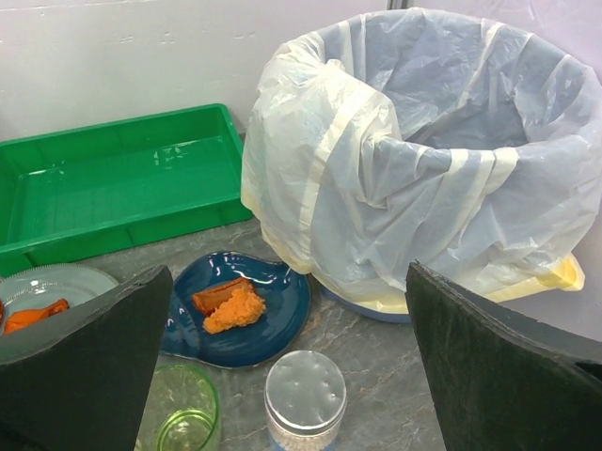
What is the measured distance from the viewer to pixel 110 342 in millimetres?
99

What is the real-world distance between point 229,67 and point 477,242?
0.513 m

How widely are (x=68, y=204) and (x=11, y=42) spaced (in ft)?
0.795

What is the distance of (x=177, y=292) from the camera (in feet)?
1.585

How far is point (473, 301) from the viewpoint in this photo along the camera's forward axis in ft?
0.344

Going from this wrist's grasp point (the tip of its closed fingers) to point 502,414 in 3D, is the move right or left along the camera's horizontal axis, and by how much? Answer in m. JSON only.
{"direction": "right", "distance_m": 0.047}

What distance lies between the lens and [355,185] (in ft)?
0.964

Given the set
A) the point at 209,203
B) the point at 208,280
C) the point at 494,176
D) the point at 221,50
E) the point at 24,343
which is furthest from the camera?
the point at 221,50

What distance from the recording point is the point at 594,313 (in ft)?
1.243

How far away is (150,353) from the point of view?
4.98 inches

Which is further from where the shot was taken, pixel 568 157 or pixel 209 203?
pixel 209 203

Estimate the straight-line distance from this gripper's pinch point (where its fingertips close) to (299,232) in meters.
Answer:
0.220

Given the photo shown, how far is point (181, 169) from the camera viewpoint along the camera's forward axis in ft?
2.213

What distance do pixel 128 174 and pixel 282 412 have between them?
522 mm

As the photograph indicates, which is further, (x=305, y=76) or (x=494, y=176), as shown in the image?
(x=305, y=76)

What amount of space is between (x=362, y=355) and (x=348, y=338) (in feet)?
0.082

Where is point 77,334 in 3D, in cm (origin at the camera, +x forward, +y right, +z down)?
(8.5, -4.7, 2.3)

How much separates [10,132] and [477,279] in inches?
28.84

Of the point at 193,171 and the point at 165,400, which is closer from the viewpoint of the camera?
the point at 165,400

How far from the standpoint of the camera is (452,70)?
43.2 cm

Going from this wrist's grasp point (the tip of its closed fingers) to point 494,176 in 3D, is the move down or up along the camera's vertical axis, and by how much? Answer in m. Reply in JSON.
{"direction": "up", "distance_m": 0.050}

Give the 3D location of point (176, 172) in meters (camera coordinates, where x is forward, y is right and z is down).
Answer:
(0.669, -0.207, -0.088)

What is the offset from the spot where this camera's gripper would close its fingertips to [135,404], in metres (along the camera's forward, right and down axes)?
(-0.034, -0.042, 0.034)

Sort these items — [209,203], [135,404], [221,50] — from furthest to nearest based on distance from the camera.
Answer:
[221,50], [209,203], [135,404]

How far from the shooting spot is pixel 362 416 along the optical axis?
0.413 metres

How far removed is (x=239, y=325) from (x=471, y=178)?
306 millimetres

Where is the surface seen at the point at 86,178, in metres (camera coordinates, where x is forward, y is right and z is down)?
(0.655, -0.353, -0.078)
